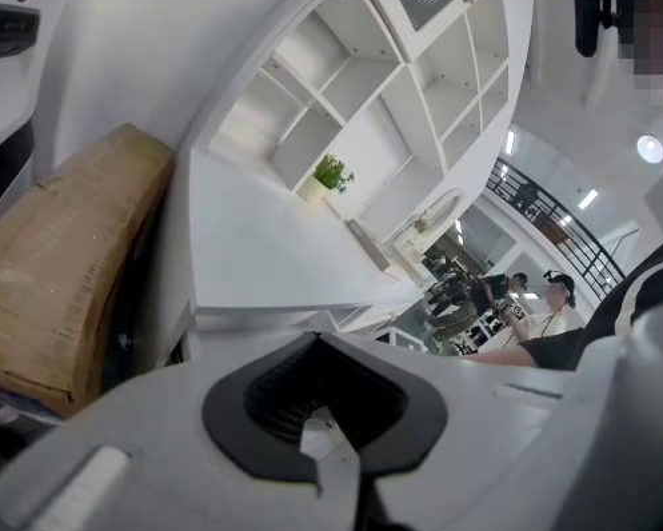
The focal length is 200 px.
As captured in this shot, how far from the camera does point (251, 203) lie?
0.35m

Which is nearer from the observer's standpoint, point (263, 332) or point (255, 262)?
point (255, 262)

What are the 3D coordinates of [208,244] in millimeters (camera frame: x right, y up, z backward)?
(-143, 21, -210)

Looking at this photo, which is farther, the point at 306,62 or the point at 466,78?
the point at 466,78

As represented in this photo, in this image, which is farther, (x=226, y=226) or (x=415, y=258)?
(x=415, y=258)

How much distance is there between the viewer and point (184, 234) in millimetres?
201

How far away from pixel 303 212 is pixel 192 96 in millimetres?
491

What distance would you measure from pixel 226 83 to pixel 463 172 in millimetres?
2058

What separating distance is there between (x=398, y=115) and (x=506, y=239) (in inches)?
174.60

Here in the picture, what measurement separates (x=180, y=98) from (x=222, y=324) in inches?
24.72

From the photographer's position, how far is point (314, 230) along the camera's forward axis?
0.50 meters

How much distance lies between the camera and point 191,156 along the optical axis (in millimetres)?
298

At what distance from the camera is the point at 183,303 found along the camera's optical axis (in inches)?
6.91

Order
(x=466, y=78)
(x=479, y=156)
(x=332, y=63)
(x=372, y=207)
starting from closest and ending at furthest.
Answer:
(x=332, y=63)
(x=466, y=78)
(x=372, y=207)
(x=479, y=156)

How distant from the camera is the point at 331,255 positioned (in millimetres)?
468

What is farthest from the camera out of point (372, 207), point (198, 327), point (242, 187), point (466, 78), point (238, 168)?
point (372, 207)

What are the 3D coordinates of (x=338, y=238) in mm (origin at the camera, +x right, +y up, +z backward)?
(21, 83, -611)

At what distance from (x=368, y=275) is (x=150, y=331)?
0.53m

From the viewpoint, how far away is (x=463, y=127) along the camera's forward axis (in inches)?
34.16

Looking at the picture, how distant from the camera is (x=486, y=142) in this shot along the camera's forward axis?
141.4 centimetres

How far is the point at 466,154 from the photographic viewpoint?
35.13 inches

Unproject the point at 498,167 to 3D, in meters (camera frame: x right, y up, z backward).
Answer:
(4.086, 2.206, -3.736)

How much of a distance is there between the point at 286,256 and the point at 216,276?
140 millimetres
